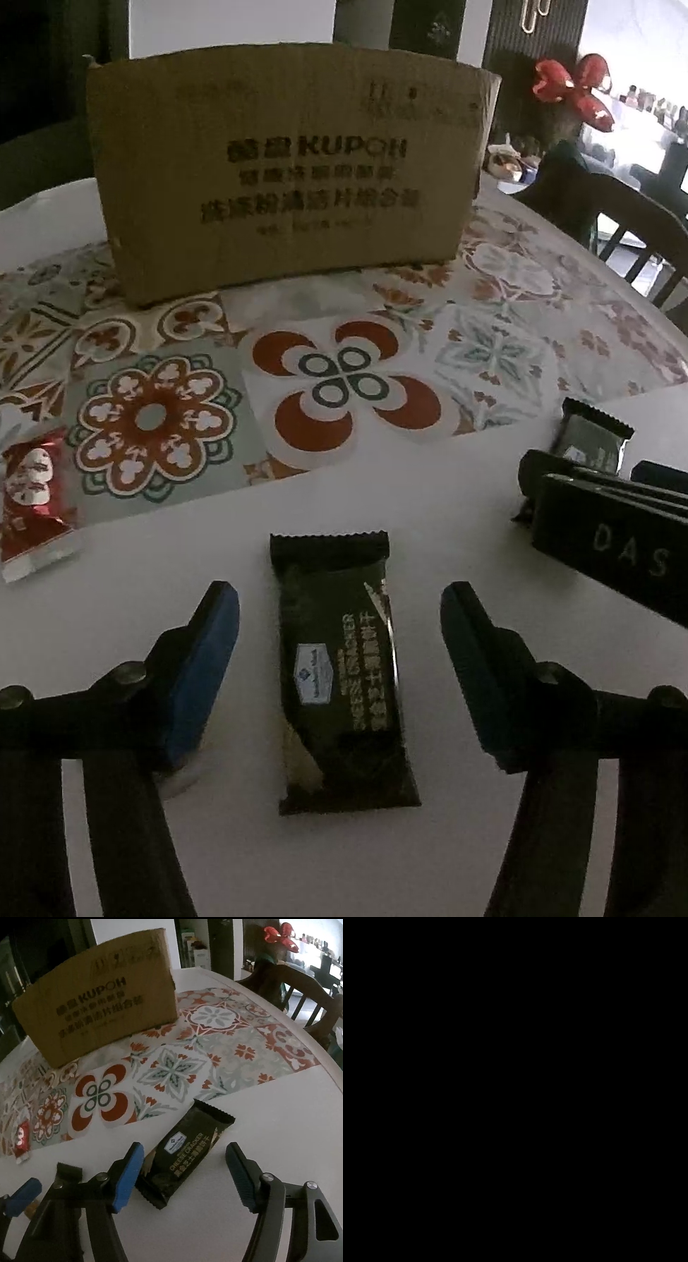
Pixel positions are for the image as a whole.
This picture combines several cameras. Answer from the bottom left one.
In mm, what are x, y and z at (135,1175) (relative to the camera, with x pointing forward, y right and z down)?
(92, -24, 53)

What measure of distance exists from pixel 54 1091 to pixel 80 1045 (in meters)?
0.081

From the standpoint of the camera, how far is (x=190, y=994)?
30.7 cm

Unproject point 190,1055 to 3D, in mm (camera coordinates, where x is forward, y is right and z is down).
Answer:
(189, 22, -42)

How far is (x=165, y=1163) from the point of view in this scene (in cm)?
11.0

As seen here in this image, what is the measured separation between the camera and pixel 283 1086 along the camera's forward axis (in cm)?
14.3

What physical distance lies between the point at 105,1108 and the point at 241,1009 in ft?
0.865

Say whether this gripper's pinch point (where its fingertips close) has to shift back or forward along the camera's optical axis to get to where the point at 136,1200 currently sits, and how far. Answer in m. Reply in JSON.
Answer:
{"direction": "back", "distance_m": 0.021}

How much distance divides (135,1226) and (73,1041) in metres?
0.246

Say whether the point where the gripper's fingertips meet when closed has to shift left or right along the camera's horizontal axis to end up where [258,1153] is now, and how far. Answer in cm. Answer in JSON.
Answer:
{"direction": "right", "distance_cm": 5.9}

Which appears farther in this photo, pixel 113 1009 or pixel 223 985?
pixel 223 985

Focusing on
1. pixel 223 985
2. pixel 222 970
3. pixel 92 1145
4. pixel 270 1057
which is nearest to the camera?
pixel 92 1145

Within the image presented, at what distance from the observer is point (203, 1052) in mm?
190

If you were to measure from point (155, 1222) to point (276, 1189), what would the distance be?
92 millimetres

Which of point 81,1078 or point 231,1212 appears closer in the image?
point 231,1212

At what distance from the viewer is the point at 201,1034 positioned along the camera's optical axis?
0.211 meters

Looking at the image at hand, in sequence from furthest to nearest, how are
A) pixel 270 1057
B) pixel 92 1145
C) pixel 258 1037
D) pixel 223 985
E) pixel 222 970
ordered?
pixel 222 970, pixel 223 985, pixel 258 1037, pixel 270 1057, pixel 92 1145

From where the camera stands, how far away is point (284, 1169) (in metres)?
0.097

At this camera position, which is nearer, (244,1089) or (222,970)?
(244,1089)

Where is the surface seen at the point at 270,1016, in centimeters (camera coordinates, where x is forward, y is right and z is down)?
(22.5, 16.8, -13.4)

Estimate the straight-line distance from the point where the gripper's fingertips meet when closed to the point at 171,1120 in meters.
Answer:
0.027

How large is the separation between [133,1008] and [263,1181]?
233 mm

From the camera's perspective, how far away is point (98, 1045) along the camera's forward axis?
0.757 ft

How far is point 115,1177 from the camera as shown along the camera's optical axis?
0.073 m

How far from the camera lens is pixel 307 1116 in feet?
0.385

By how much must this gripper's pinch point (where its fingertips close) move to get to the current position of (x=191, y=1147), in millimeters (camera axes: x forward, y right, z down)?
(-11, 3, -2)

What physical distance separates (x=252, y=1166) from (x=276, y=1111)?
0.259 ft
